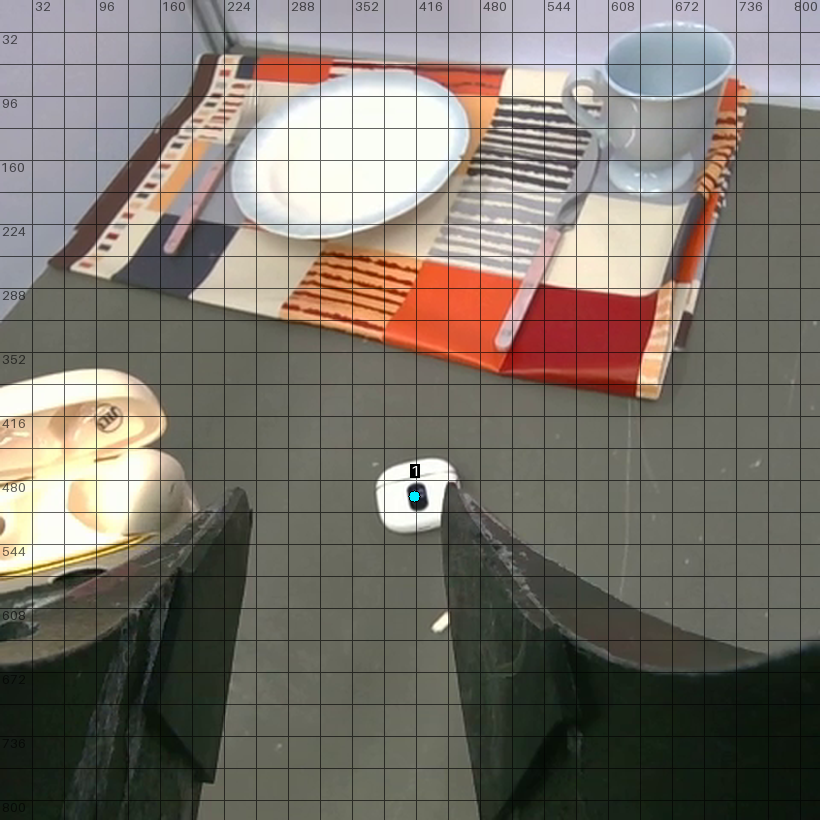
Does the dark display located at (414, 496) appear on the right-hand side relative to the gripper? Yes
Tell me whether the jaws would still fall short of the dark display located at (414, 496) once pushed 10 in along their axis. No
